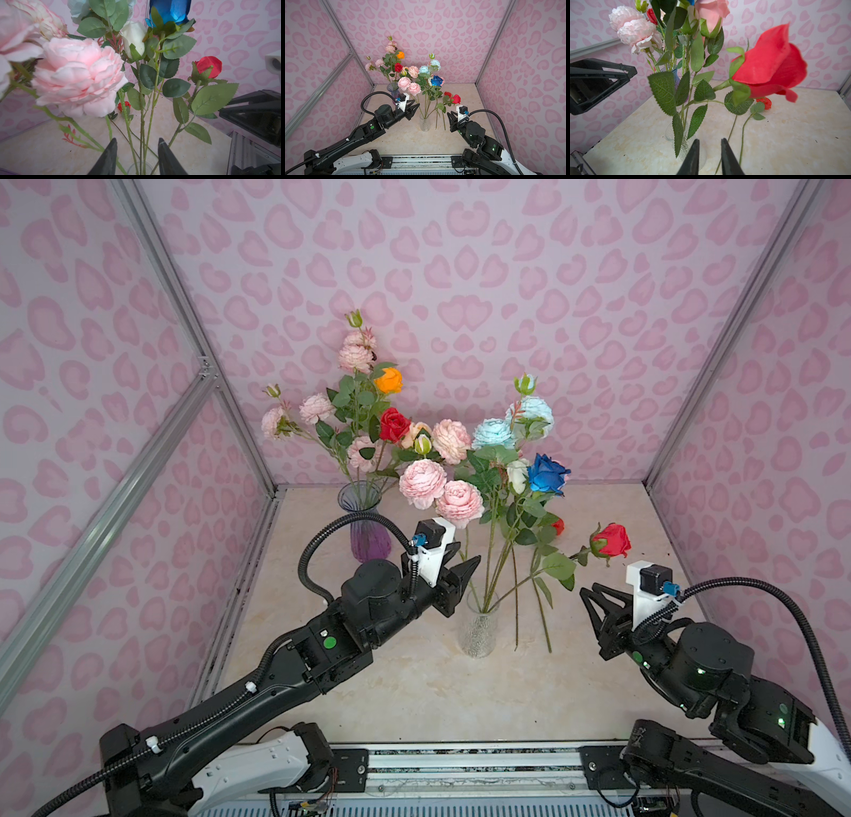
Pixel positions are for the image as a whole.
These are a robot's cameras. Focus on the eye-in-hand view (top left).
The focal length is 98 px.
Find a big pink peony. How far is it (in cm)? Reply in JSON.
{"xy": [79, 76], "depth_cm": 6.5}
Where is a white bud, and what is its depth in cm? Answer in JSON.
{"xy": [133, 39], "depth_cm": 15.2}
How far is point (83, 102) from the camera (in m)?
0.080
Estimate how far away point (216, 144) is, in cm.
49.2
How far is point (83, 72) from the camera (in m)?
0.066
